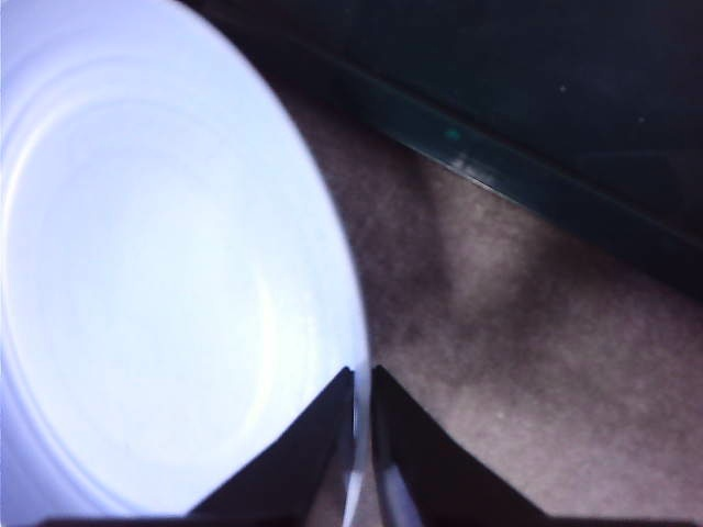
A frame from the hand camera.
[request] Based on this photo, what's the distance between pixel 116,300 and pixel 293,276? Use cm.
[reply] 6.7 centimeters
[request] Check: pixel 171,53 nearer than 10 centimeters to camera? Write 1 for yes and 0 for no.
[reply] 0
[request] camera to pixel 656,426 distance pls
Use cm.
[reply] Depth: 10.8 centimeters.
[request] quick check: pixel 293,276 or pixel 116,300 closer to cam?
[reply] Should be pixel 293,276.
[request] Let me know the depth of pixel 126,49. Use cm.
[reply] Estimated at 14.5 centimeters.
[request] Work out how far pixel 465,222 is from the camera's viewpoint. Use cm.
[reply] 11.9 centimeters, roughly.
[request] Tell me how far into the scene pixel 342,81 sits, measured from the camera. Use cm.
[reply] Around 12.4 centimeters.
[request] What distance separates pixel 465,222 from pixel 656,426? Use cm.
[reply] Looks like 6.1 centimeters.
